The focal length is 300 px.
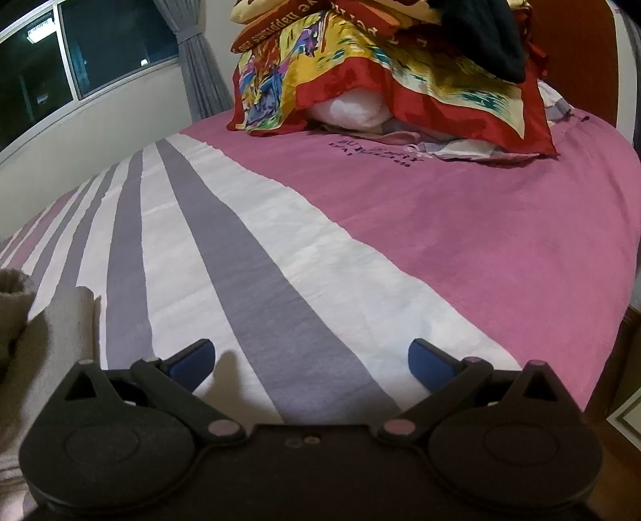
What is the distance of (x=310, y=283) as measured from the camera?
19.0cm

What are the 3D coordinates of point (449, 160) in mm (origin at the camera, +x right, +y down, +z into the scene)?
(169, -143, 328)

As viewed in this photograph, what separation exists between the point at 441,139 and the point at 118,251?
0.450m

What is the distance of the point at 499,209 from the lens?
0.725ft

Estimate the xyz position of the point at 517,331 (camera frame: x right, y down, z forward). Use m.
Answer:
(0.105, 0.030, 0.127)

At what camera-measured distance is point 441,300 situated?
0.509ft

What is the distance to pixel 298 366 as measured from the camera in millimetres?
144

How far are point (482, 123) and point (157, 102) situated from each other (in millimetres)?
1973

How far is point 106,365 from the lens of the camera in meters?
0.168

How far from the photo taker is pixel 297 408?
0.125 meters

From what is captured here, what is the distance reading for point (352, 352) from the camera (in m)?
0.143

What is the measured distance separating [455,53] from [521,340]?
44.4 centimetres

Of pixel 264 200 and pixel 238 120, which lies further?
pixel 238 120

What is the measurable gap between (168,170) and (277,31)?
38.5 cm

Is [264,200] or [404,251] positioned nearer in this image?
[404,251]

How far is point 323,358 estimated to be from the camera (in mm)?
144

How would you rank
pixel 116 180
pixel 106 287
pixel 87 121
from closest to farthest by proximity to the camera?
1. pixel 106 287
2. pixel 116 180
3. pixel 87 121
